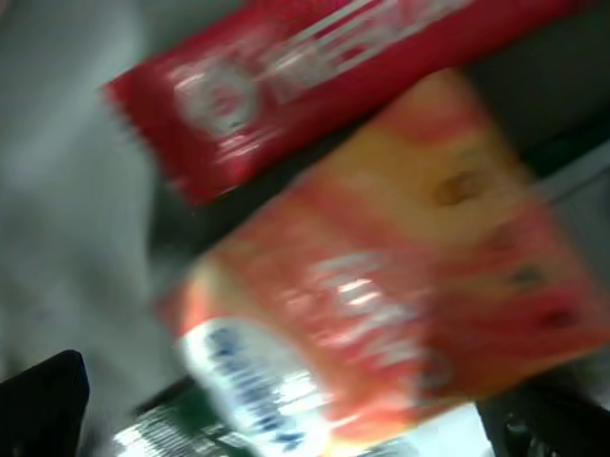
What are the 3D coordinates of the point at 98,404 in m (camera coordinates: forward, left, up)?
(0.139, 0.072, -0.062)

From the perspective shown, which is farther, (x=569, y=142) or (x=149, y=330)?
(x=149, y=330)

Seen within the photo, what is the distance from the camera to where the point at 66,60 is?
0.268ft

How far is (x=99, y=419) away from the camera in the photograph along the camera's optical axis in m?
0.142

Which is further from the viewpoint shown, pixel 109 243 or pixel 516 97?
pixel 109 243

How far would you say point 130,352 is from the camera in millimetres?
127

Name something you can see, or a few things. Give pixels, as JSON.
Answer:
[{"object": "orange packet", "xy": [379, 279]}, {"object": "red packet", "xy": [289, 76]}]

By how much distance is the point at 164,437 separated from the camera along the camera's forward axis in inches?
5.38

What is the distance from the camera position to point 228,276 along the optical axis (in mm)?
78

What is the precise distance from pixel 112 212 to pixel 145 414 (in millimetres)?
75

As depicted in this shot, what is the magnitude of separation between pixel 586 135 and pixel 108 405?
0.156 m

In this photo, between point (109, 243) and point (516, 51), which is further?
point (109, 243)

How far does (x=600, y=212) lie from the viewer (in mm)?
85

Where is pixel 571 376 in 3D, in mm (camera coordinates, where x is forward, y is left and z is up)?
(96, -60, -33)

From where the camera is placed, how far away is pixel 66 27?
0.255ft

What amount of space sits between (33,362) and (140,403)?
3.9cm

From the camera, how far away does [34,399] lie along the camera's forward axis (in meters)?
0.075

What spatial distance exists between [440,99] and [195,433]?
124 mm
